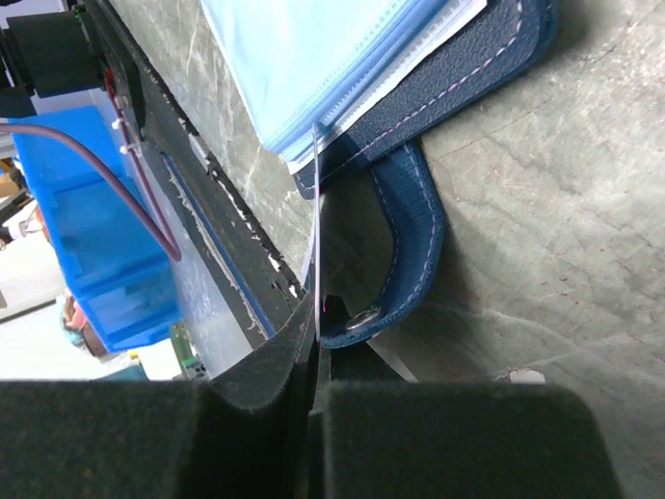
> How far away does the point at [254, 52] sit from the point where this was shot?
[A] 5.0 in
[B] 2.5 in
A
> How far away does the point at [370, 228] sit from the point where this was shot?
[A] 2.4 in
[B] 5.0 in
B
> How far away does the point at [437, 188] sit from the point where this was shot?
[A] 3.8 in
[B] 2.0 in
A
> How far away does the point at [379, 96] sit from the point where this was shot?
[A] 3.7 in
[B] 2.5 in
A
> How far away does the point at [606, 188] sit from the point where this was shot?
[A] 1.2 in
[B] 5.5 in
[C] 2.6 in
C
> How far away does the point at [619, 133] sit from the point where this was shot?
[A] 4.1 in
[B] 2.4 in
B
